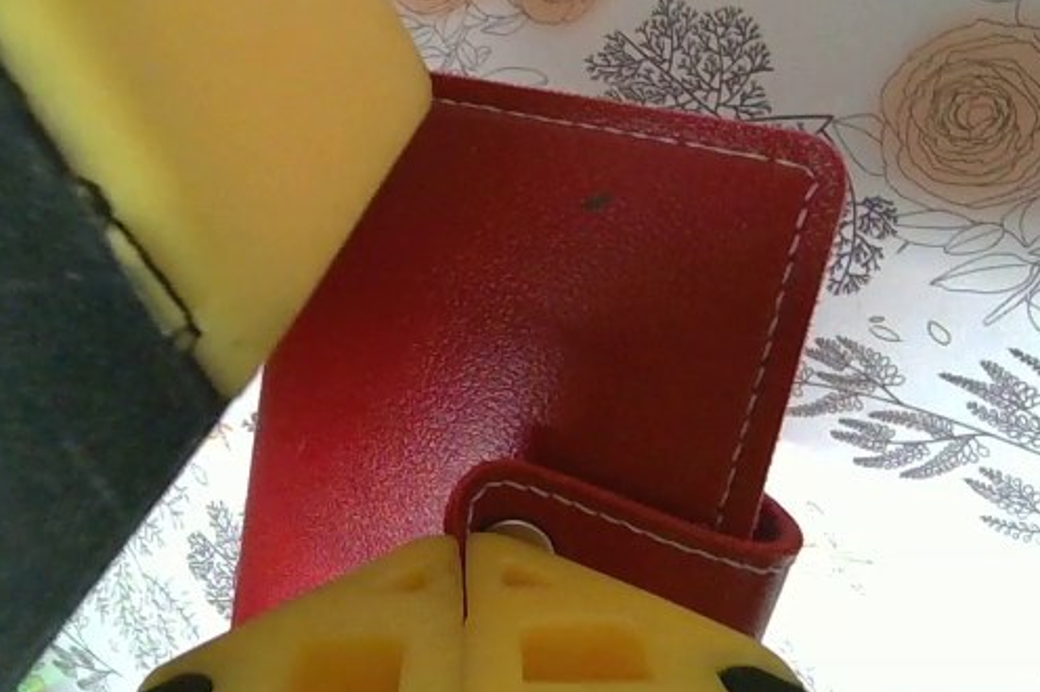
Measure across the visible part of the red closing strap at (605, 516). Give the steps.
Actual size ≈ 3.5 cm
Edge pixels: (470, 473), (785, 575)
Apparent size = sqrt((785 - 470)^2 + (575 - 473)^2) = 331 px
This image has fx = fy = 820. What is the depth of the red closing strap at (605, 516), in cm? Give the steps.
Distance from the camera = focal length * actual size / apparent size = 820 * 3.5 / 331 = 8.7 cm
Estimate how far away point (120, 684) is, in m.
0.30
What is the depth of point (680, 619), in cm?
7.0
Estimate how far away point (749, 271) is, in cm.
8.5
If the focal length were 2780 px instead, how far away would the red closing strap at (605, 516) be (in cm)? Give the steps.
Distance from the camera = focal length * actual size / apparent size = 2780 * 3.5 / 331 = 29.4 cm
